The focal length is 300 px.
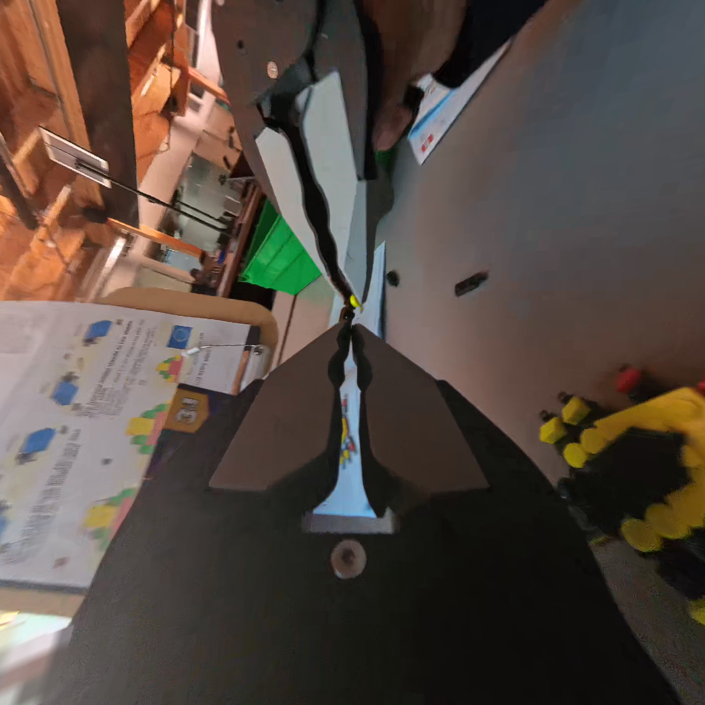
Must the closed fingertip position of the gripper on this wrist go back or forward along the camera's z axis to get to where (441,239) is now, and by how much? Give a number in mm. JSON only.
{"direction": "forward", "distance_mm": 81}

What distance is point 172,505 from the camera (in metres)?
0.061

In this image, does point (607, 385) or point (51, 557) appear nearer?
point (607, 385)

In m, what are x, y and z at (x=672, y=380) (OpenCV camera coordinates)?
(0.110, 0.009, 0.101)

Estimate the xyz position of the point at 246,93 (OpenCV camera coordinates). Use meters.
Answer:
(-0.053, -0.129, 0.148)

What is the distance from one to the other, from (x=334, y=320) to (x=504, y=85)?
0.838 feet

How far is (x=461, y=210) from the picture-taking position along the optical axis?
0.736 feet

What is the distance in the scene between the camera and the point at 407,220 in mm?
290

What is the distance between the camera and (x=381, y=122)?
16.4 cm

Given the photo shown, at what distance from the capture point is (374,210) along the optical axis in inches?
5.88

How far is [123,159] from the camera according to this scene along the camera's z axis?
4.542 metres

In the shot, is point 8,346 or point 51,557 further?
point 8,346

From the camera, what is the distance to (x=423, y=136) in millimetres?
309

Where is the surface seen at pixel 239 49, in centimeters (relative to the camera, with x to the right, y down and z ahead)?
(-5.3, -14.2, 13.9)

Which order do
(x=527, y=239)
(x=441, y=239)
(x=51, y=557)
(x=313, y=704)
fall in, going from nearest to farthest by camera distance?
(x=313, y=704) → (x=527, y=239) → (x=441, y=239) → (x=51, y=557)

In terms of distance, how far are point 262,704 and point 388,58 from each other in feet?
0.681

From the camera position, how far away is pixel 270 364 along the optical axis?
369 mm

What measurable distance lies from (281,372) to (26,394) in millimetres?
412

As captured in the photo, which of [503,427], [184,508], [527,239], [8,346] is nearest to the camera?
[184,508]

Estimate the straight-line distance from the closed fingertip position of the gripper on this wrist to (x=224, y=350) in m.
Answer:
0.267

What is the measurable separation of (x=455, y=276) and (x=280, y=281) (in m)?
0.371

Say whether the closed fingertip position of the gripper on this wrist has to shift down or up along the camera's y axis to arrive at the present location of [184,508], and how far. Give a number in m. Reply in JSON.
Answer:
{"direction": "down", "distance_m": 0.047}

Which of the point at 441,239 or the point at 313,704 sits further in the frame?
the point at 441,239

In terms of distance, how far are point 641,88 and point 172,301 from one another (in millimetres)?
452

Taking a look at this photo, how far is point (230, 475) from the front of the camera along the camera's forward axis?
0.067 meters

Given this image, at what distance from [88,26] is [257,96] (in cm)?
519.8

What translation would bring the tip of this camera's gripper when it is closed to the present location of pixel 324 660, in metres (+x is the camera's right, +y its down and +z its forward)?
(-0.003, 0.056, -0.112)
